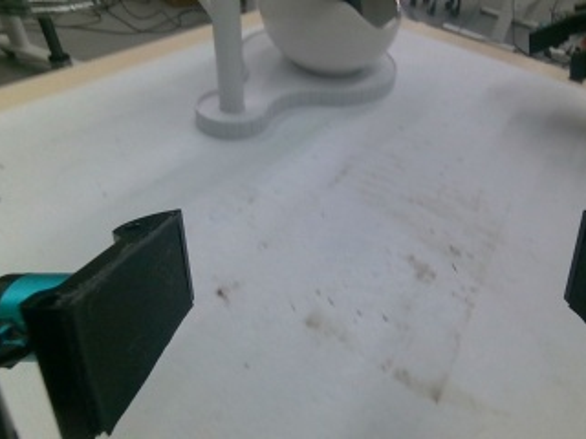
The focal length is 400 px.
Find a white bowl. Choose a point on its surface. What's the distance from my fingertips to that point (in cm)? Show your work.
Where the fingertips would meet: pixel (376, 245), depth: about 11.4 cm
White bowl: pixel (321, 33), depth: about 34.2 cm
Ahead = object depth - fingertip depth = 34.2 - 11.4 = 22.8 cm
Right of the fingertips: about -2.8 cm
Down from the fingertips: about -16.8 cm
Straight-line distance = sqrt(ahead^2 + right^2 + down^2) = sqrt(22.8^2 + (-2.8)^2 + (-16.8)^2) = 28.5 cm
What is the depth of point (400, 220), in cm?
27.2
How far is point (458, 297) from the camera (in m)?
0.23
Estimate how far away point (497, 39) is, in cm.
253.1
